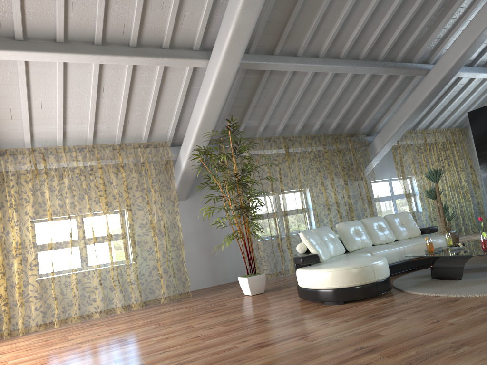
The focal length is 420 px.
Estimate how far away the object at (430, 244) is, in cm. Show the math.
Edges: (427, 236), (431, 253)
Real size ≈ 19.7 cm
Size in pixels = sqrt((431 - 427)^2 + (253 - 236)^2) = 17 px
Depth = focal length * real size / size in pixels = 420 * 19.7 / 17 = 486.7 cm
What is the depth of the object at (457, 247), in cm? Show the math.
Edges: (449, 248), (465, 246)
Real size ≈ 18.4 cm
Size in pixels = sqrt((465 - 449)^2 + (248 - 246)^2) = 16 px
Depth = focal length * real size / size in pixels = 420 * 18.4 / 16 = 483.0 cm
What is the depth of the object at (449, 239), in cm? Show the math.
Edges: (447, 231), (449, 246)
Real size ≈ 19.2 cm
Size in pixels = sqrt((449 - 447)^2 + (246 - 231)^2) = 15 px
Depth = focal length * real size / size in pixels = 420 * 19.2 / 15 = 537.6 cm
